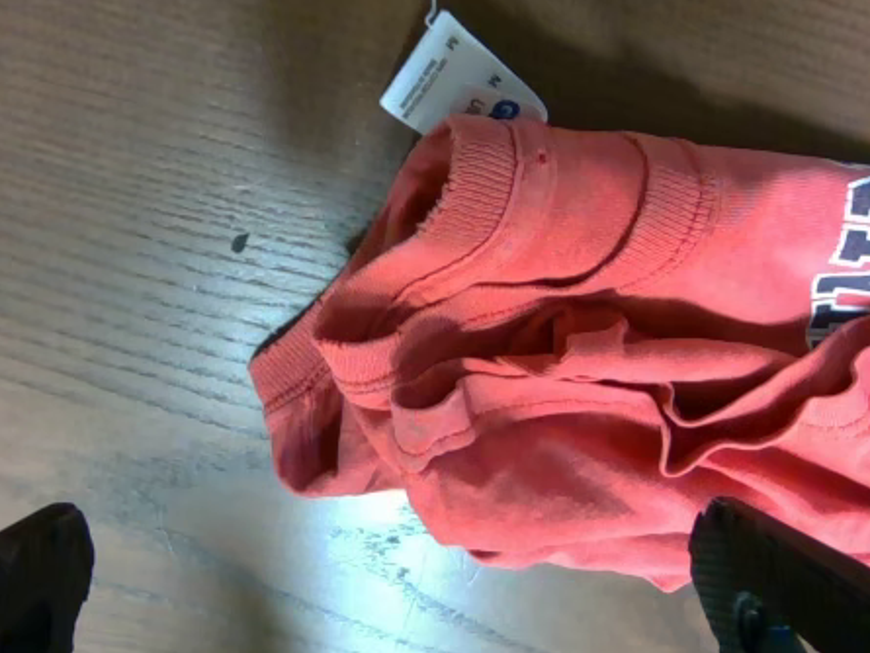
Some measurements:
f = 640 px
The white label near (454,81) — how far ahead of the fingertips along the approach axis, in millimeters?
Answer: 109 mm
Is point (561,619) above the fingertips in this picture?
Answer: no
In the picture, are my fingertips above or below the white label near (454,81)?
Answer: below
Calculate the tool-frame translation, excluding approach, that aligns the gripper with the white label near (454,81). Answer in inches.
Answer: 0.7 in right, then 2.1 in up
